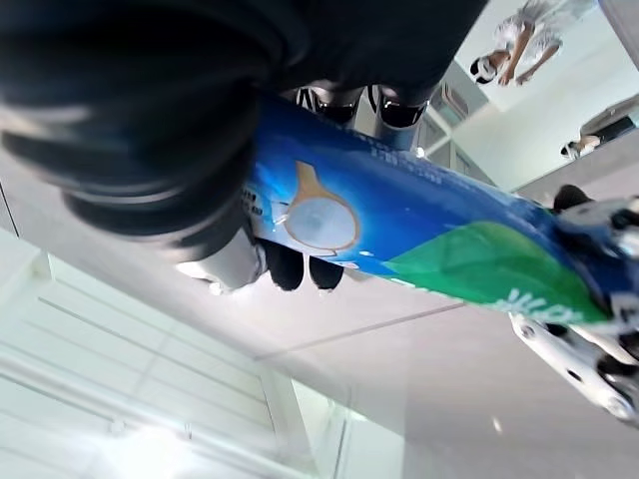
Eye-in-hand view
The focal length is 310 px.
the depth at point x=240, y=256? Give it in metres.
0.109
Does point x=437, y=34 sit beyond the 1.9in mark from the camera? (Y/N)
Y
